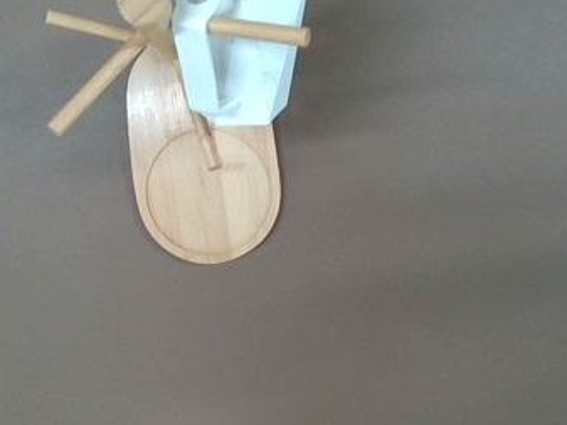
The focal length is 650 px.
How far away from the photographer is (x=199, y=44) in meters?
0.366

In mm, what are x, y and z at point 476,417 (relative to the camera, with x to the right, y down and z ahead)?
(196, 210, 665)

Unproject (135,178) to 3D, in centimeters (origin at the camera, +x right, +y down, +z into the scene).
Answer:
(-14.1, -3.1, 61.4)

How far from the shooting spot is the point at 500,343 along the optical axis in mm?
657

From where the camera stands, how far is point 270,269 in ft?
2.094

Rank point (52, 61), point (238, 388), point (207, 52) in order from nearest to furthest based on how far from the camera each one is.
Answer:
point (207, 52) → point (52, 61) → point (238, 388)

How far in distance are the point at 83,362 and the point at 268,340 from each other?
0.188 m

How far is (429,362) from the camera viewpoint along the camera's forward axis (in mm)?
656

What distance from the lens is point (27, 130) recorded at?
612mm

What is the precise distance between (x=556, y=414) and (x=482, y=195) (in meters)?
0.240

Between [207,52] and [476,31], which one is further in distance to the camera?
[476,31]

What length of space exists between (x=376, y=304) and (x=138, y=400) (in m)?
0.258

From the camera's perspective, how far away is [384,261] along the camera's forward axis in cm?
64.3

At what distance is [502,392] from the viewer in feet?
2.176

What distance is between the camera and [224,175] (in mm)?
618

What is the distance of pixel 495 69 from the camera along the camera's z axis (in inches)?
24.74

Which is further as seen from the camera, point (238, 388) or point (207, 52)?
point (238, 388)

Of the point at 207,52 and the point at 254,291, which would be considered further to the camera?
the point at 254,291

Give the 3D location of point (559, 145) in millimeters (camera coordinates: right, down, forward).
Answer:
(261, -63, 639)

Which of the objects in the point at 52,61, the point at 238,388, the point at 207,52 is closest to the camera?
the point at 207,52

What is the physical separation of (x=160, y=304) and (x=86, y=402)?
129mm

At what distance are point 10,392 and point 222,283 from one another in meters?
0.246

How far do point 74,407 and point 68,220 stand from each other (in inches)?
7.58
